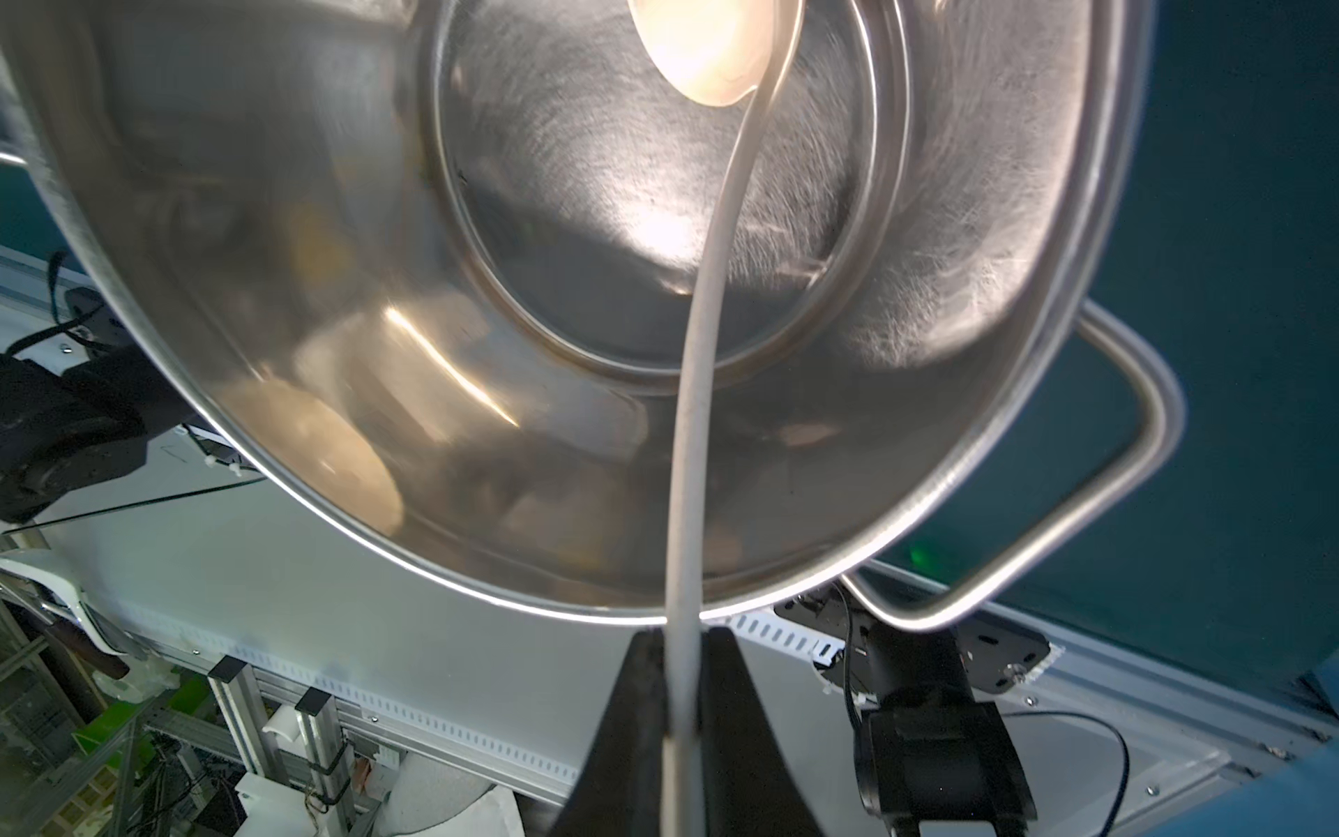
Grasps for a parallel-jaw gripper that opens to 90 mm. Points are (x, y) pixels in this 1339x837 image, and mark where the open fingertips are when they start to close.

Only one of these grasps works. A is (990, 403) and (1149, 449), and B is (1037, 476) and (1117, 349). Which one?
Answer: A

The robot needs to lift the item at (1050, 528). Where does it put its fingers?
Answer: [[967, 477], [1043, 502]]

